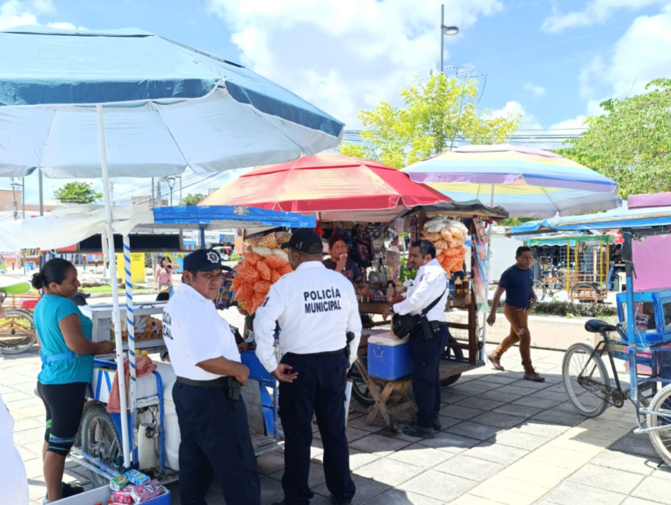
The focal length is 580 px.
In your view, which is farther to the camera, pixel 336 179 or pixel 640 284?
pixel 640 284

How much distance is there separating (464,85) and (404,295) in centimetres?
1085

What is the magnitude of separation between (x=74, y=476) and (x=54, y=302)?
1.75m

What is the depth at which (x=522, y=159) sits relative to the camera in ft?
21.9

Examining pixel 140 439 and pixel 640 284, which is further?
pixel 640 284

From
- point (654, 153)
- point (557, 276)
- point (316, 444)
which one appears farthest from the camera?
point (557, 276)

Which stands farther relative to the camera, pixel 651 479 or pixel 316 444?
pixel 316 444

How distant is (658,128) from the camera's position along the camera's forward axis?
537 inches

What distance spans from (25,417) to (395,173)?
501 cm

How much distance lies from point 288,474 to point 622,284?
2077 cm

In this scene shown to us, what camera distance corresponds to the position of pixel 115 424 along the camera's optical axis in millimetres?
4046

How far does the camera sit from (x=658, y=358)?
16.3 ft

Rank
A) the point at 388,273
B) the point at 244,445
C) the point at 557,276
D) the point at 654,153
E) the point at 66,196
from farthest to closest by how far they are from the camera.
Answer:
the point at 66,196
the point at 557,276
the point at 654,153
the point at 388,273
the point at 244,445

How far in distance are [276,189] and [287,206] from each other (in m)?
0.50

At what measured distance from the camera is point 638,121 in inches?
555

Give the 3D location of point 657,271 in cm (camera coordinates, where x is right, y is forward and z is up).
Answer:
(465, 838, -28)

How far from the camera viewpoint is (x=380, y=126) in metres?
16.1

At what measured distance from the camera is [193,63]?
3.20m

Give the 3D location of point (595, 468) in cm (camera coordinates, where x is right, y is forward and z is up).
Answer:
(215, 472, -178)

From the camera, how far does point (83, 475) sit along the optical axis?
15.4 feet

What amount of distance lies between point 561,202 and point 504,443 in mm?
4825

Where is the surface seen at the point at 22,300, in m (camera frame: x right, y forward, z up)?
(-6.06, 11.25, -0.93)

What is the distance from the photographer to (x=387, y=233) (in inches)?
324
